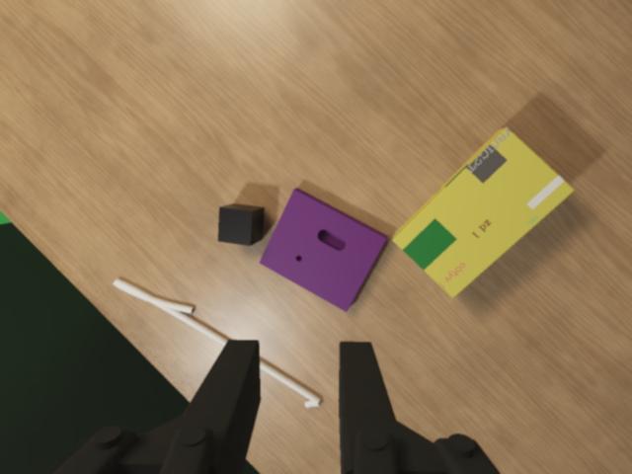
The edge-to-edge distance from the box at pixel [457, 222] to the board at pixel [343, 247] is 0.007 meters.
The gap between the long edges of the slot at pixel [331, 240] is 0.011 meters.
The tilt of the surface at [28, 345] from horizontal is 90 degrees.
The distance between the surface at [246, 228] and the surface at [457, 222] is 0.175 meters.
